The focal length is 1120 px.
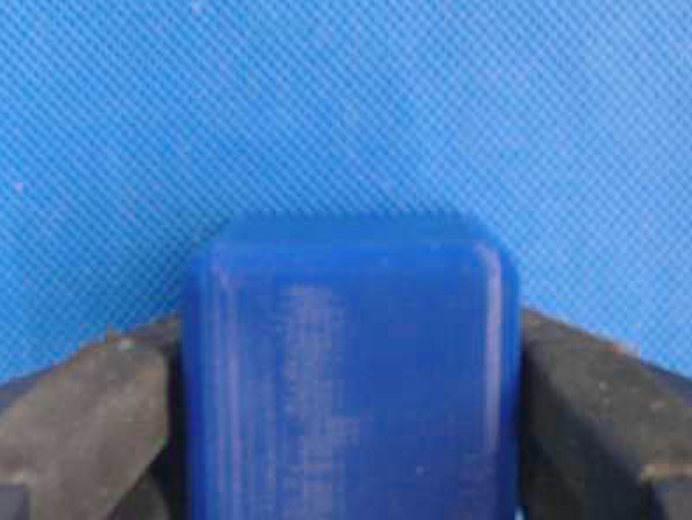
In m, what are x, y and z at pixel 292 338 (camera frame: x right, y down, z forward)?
(-0.006, 0.009, 0.122)

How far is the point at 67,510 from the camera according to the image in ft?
0.317

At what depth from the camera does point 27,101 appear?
16.1 cm

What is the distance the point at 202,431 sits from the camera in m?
0.124

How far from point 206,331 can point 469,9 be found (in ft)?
0.216

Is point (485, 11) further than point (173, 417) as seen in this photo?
Yes

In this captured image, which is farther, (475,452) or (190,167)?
(190,167)

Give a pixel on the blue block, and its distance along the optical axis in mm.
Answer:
[352, 397], 123 mm

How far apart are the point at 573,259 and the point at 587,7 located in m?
0.036

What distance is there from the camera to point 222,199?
164 mm

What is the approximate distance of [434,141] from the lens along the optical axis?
163 millimetres

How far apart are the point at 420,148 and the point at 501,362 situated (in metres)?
0.049

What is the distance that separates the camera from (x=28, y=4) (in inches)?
6.24

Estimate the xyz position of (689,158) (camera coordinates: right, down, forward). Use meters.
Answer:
(0.050, -0.015, 0.164)

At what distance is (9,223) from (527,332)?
0.077 metres

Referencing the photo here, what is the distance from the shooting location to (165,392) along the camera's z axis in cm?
12.8

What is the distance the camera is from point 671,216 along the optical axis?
0.542 ft
